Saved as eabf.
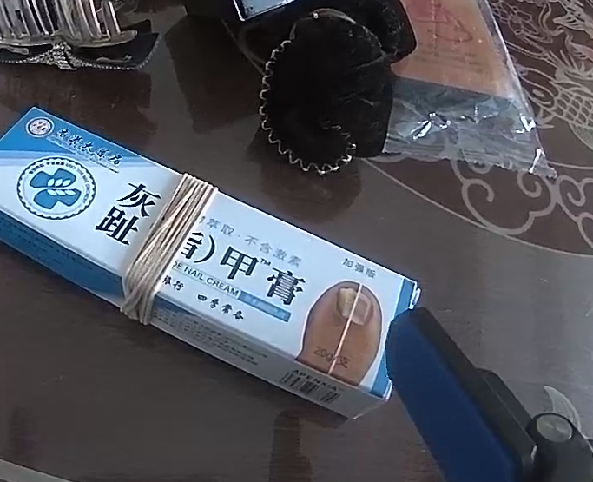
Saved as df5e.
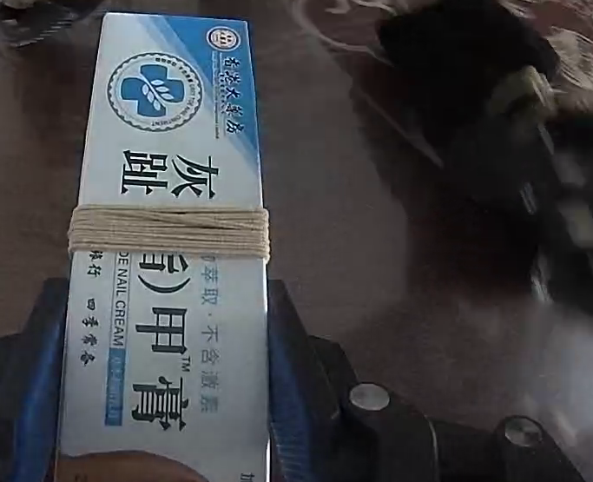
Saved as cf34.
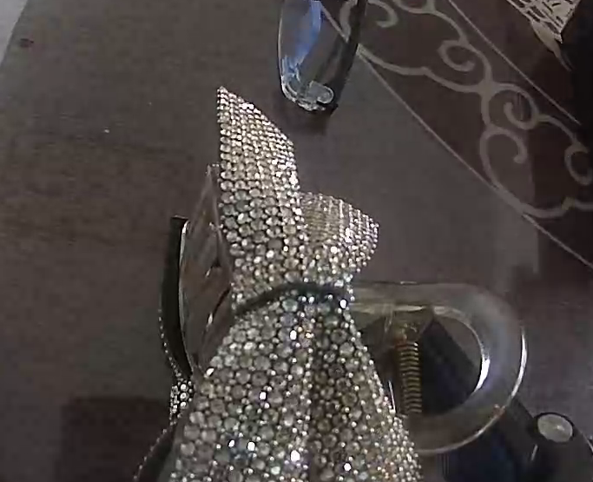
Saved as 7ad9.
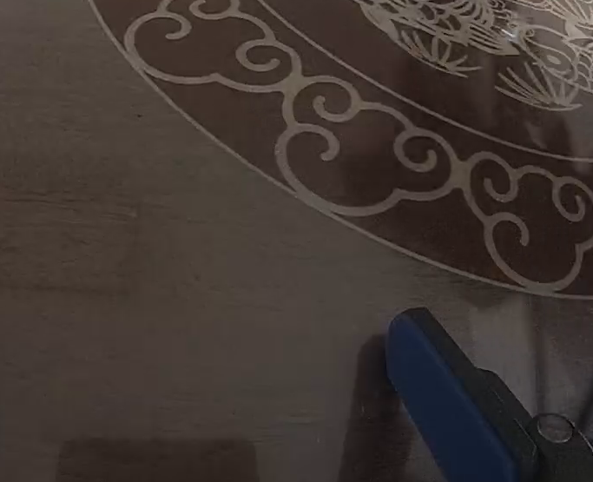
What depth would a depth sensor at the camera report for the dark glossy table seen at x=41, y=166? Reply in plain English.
The picture puts the dark glossy table seen at x=41, y=166 at a depth of 13.7 centimetres.
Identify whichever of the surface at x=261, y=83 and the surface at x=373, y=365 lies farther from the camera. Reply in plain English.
Given the surface at x=261, y=83 and the surface at x=373, y=365, the farther one from the lens is the surface at x=261, y=83.
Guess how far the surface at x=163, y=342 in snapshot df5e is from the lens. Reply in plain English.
The camera is separated from the surface at x=163, y=342 in snapshot df5e by 10.3 centimetres.
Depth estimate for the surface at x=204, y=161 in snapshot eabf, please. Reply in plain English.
Along the camera's viewing axis, the surface at x=204, y=161 in snapshot eabf is 21.7 centimetres out.
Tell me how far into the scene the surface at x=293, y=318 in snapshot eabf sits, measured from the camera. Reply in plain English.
The camera sees the surface at x=293, y=318 in snapshot eabf at a depth of 16.1 centimetres.
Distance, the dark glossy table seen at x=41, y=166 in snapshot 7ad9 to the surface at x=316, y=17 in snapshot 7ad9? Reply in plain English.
As the crow flies, the dark glossy table seen at x=41, y=166 in snapshot 7ad9 to the surface at x=316, y=17 in snapshot 7ad9 is 11.3 centimetres.
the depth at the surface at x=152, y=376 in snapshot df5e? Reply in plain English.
The estimated depth of the surface at x=152, y=376 in snapshot df5e from the camera is 10.0 centimetres.
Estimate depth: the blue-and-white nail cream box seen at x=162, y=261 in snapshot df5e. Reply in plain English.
The blue-and-white nail cream box seen at x=162, y=261 in snapshot df5e is at a depth of 11.0 centimetres.
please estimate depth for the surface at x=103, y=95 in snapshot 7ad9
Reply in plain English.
From where the picture was taken, the surface at x=103, y=95 in snapshot 7ad9 is about 15.2 centimetres away.
